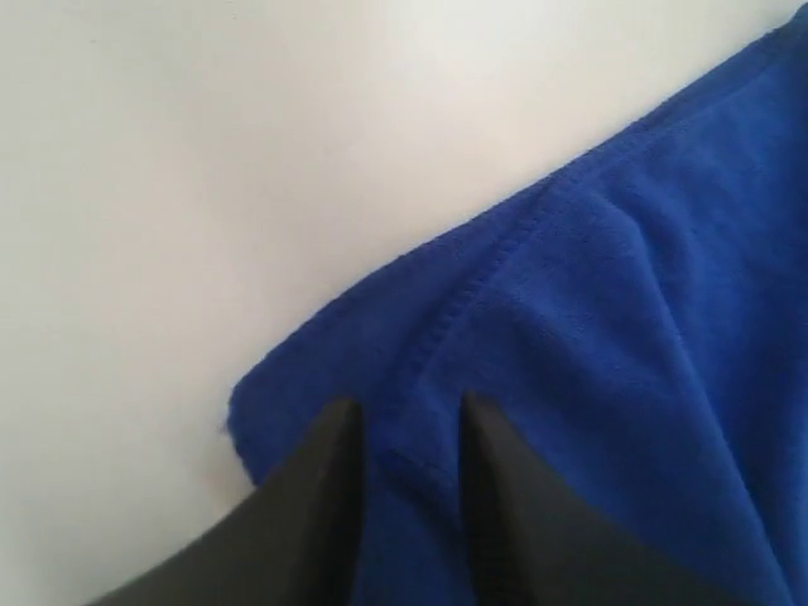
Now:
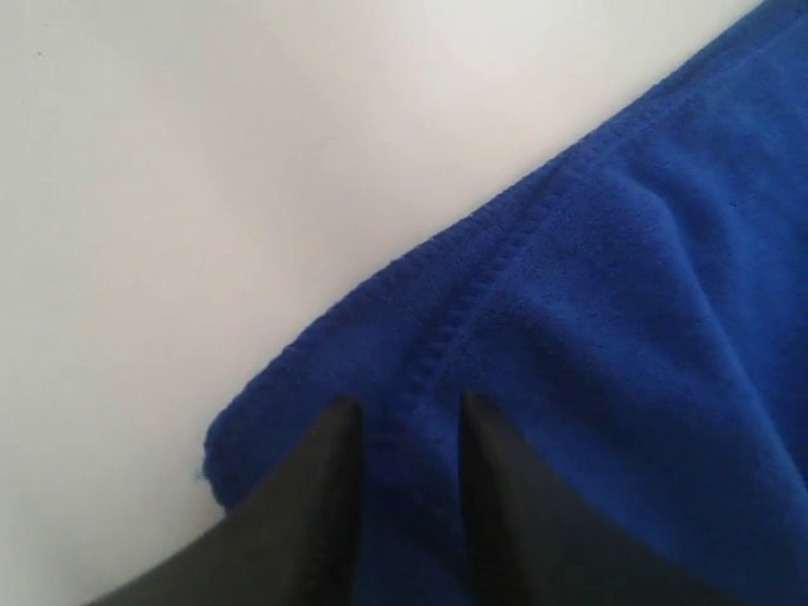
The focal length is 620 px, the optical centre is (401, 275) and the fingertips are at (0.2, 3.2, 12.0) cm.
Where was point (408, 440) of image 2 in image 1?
[408, 410]
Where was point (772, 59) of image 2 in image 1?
[735, 108]
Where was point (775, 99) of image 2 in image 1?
[735, 143]
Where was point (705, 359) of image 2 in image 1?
[663, 359]
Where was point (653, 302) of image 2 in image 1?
[622, 308]
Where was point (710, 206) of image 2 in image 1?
[674, 231]
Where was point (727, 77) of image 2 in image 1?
[696, 120]
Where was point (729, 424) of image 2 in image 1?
[680, 414]
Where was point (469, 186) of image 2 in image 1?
[462, 198]
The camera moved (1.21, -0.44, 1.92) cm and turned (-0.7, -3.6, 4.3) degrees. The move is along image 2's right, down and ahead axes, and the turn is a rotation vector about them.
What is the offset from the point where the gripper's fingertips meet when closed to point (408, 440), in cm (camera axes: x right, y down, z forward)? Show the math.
Match in image 1: (408, 410)
Lens distortion: small
Corrected for the turn = (408, 410) rotated by (0.7, 3.6, -4.3) degrees = (457, 400)
Shift in x = 457 - 408 = 49 px
Pixels from centre = 457 - 401 = 56 px
Depth = (focal length × move right - pixels from centre × move ahead) / shift = (620 × 1.21 - 56 × 1.92) / 49 = (750.2 - 107.52) / 49 = 642.68 / 49 = 13.1 cm
Right of the camera = (x - centre x) × depth / focal length = (408 - 401) × 13.1 / 620 = 0.1 cm
Down from the camera = (y - centre y) × depth / focal length = (440 - 275) × 13.1 / 620 = 3.5 cm
Offset = (right, down, depth) - fingertips = (0.1, 3.5, 13.1) - (0.2, 3.2, 12.0) = (-0.1, 0.3, 1.1) cm
Between the fingers? maybe
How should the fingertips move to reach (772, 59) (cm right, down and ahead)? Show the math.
Match in image 1: (735, 108)
Lens distortion: small
Corrected for the turn = (735, 108) rotated by (0.7, 3.6, -4.3) degrees = (774, 66)
Shift in y = 66 - 59 = 7 px, too small to triangulate
Depth ≈ 19.2 cm
Right of the camera ≈ 11.3 cm
Down from the camera ≈ -6.6 cm
Offset = (right, down, depth) - fingertips = (11.3, -6.6, 19.2) - (0.2, 3.2, 12.0) = (11.1, -9.8, 7.2) cm
Between the fingers? no
